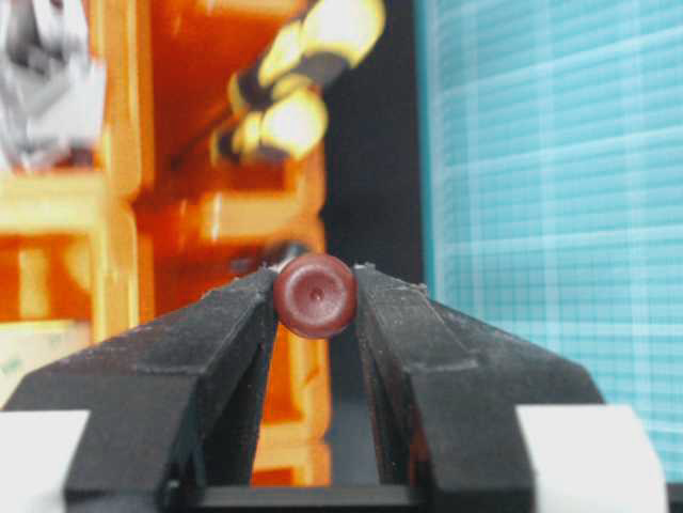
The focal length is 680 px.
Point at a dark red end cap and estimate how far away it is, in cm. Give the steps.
Location: (314, 295)
Edge pixels: (315, 254), (315, 339)
Span in pixels = 339 - 254 = 85 px
Actual span: about 1.8 cm
Distance = focal length * actual span / span in pixels = 680 * 1.8 / 85 = 14.4 cm
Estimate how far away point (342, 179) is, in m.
0.521
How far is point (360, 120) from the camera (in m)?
0.509
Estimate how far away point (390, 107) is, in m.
0.488
